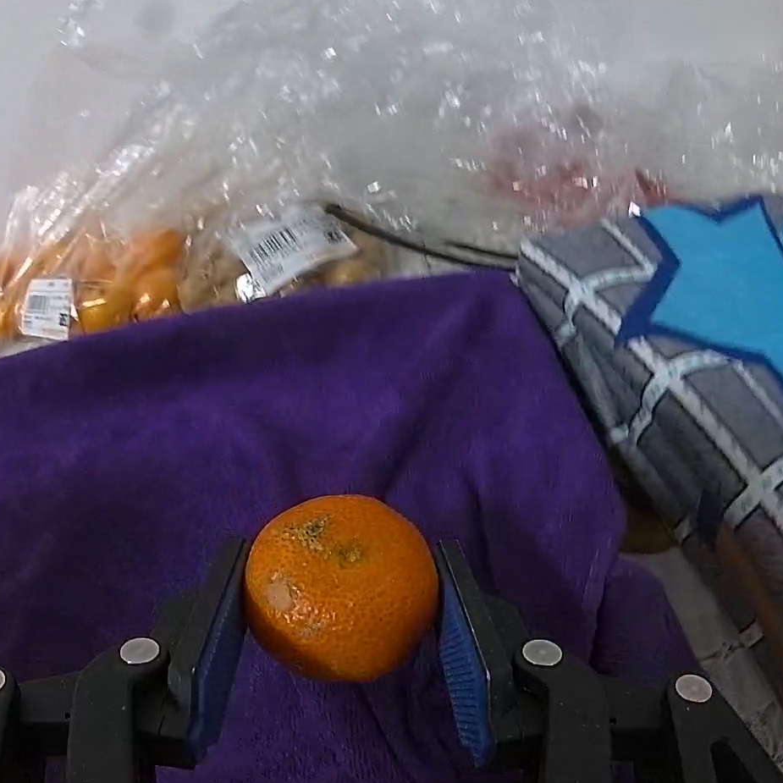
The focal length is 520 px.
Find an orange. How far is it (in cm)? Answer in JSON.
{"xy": [342, 583], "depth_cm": 9.4}
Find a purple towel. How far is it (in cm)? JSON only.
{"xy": [69, 484], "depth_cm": 20.6}
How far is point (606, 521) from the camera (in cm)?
12.0
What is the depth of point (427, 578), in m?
0.10
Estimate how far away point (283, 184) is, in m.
0.26
